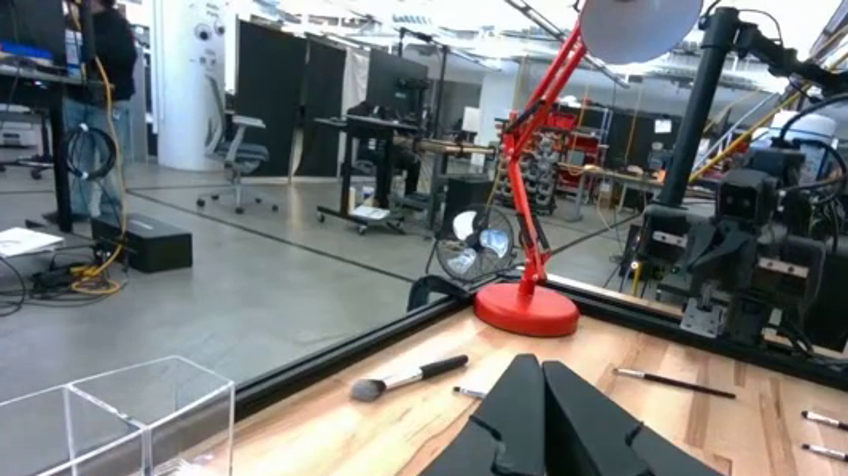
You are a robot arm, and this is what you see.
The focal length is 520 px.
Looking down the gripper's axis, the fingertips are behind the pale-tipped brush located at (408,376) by 28 cm.
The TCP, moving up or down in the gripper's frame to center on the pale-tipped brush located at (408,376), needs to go 15 cm down.
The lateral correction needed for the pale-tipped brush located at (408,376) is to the left.
